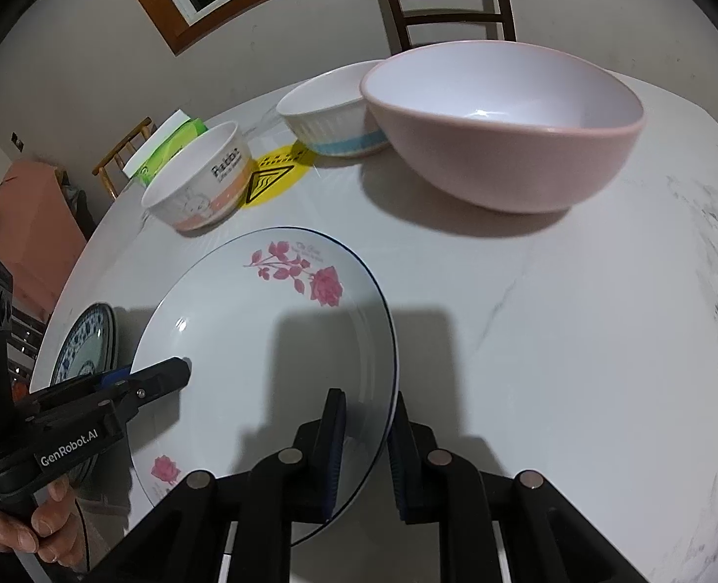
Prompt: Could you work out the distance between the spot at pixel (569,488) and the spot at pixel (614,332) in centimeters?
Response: 7.6 centimeters

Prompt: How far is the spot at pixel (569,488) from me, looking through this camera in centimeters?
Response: 8.1 centimeters

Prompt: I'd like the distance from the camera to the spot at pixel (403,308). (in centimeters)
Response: 15.0 centimeters

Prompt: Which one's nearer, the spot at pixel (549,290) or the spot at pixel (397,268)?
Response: the spot at pixel (549,290)

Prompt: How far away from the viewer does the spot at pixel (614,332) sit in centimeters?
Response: 10.6 centimeters

